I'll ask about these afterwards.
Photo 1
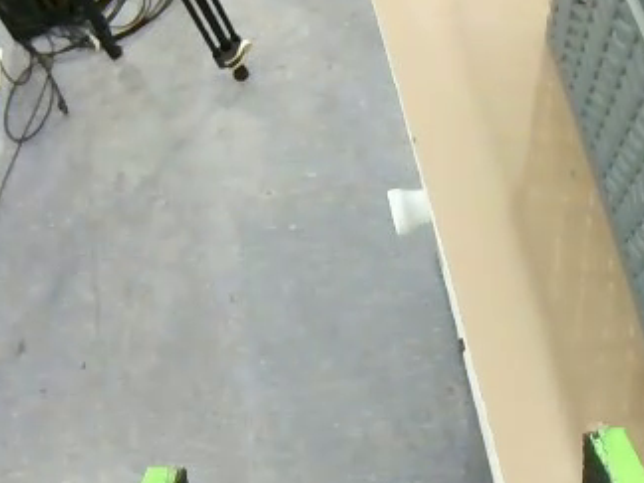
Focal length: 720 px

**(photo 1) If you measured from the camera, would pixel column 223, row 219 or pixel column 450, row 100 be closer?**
Pixel column 450, row 100

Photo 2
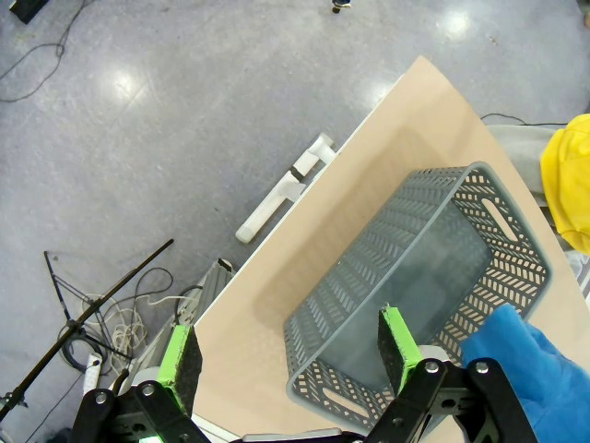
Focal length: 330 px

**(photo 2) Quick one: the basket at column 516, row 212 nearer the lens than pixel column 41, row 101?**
Yes

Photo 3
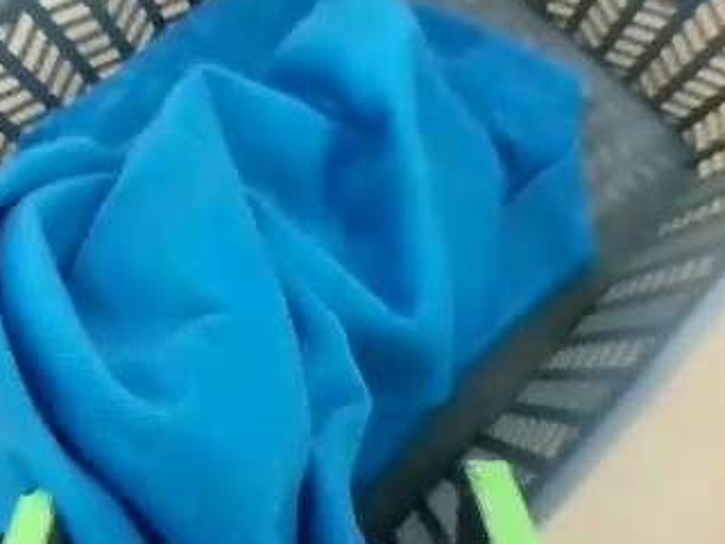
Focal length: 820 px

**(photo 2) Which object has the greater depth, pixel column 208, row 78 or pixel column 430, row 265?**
Pixel column 208, row 78

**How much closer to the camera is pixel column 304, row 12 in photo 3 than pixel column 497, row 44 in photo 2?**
1.03 m

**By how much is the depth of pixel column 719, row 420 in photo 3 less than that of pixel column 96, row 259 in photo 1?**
1.01 m

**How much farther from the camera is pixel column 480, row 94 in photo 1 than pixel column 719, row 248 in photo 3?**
0.14 m

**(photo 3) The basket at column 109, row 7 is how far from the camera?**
0.28 m

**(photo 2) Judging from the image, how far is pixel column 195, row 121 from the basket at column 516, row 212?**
1.12 m

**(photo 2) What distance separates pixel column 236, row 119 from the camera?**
1.19 m

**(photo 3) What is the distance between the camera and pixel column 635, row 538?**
0.32 m

